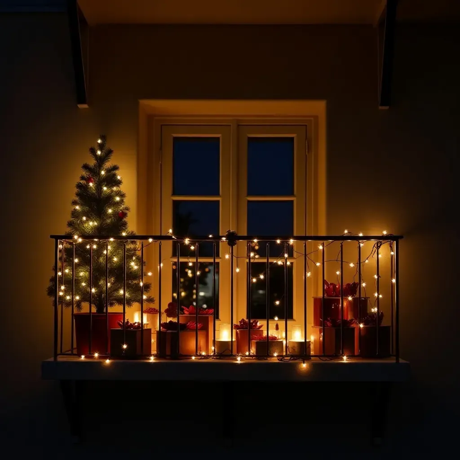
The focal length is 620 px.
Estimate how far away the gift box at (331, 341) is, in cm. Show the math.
Endpoints: (311, 342), (355, 342)
True size ≈ 29.4 cm
Size in the image = 355 - 311 = 44 px
Distance from the camera = focal length × true size / size in the image = 620 × 29.4 / 44 = 414.3 cm
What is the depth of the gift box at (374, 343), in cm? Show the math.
Endpoints: (374, 325), (374, 357)
True size ≈ 21.6 cm
Size in the image = 357 - 325 = 32 px
Distance from the camera = focal length × true size / size in the image = 620 × 21.6 / 32 = 418.5 cm
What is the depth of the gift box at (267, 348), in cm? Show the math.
Endpoints: (251, 348), (283, 348)
True size ≈ 21.3 cm
Size in the image = 283 - 251 = 32 px
Distance from the camera = focal length × true size / size in the image = 620 × 21.3 / 32 = 412.7 cm
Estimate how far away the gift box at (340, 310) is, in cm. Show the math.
Endpoints: (313, 311), (367, 311)
True size ≈ 37.5 cm
Size in the image = 367 - 313 = 54 px
Distance from the camera = focal length × true size / size in the image = 620 × 37.5 / 54 = 430.6 cm
